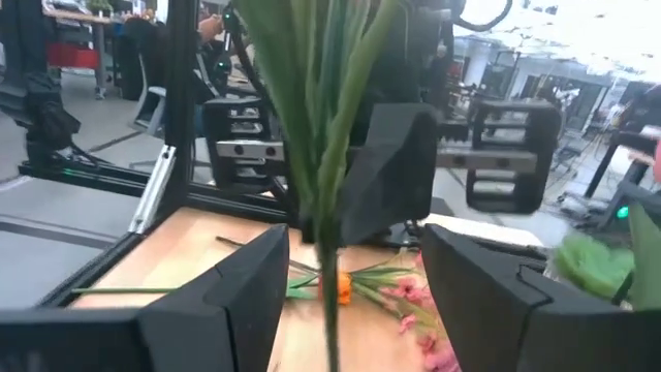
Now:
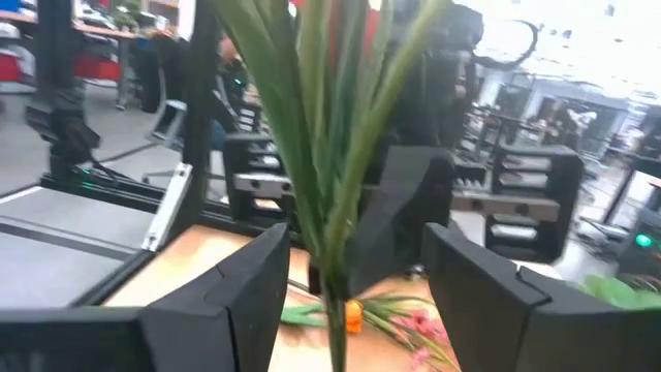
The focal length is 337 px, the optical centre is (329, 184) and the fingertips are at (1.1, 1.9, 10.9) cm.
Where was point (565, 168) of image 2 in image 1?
[543, 121]
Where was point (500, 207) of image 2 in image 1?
[481, 162]
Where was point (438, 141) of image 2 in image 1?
[421, 100]
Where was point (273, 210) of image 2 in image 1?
[257, 176]
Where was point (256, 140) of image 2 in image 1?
[239, 104]
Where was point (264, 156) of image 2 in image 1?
[247, 122]
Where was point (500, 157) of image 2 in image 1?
[482, 116]
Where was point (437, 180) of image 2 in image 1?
[422, 135]
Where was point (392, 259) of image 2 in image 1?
[381, 212]
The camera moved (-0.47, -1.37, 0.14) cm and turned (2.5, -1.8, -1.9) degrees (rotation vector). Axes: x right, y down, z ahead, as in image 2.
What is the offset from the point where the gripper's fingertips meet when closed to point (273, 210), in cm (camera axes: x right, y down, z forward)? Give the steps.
In image 1: (257, 176)
Lens distortion: small
With the camera's turn undone = (257, 176) rotated by (-2.5, 1.8, 1.9) degrees = (268, 189)
Shift in y = 189 - 210 = -21 px
Pixels from centre = 189 - 184 = 5 px
Depth = (focal length · move down - pixels from centre · move ahead) / shift = (337 · (-1.37) - 5 · 0.14) / (-21) = (-461.69 - 0.7) / (-21) = -462.39 / (-21) = 22.0 cm
Right of the camera = (x - centre x) · depth / focal length = (273 - 329) · 22.0 / 337 = -3.7 cm
Down from the camera = (y - centre y) · depth / focal length = (210 - 184) · 22.0 / 337 = 1.7 cm
From the fingertips = (right, down, depth) - fingertips = (-3.7, 1.7, 22.0) - (1.1, 1.9, 10.9) = (-4.8, -0.2, 11.1) cm
Would closing now pinch that exact spot? no
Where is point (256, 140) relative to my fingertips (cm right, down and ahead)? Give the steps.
In image 1: (239, 104)
Lens distortion: small
With the camera's turn undone = (239, 104) rotated by (-2.5, 1.8, 1.9) degrees = (253, 117)
Shift in y = 117 - 140 = -23 px
Pixels from centre = 117 - 184 = -67 px
Depth = (focal length · move down - pixels from centre · move ahead) / shift = (337 · (-1.37) - (-67) · 0.14) / (-23) = (-461.69 - (-9.38)) / (-23) = -452.31 / (-23) = 19.7 cm
Right of the camera = (x - centre x) · depth / focal length = (256 - 329) · 19.7 / 337 = -4.3 cm
Down from the camera = (y - centre y) · depth / focal length = (140 - 184) · 19.7 / 337 = -2.6 cm
From the fingertips = (right, down, depth) - fingertips = (-4.3, -2.6, 19.7) - (1.1, 1.9, 10.9) = (-5.4, -4.5, 8.8) cm
Would closing now pinch that exact spot? no
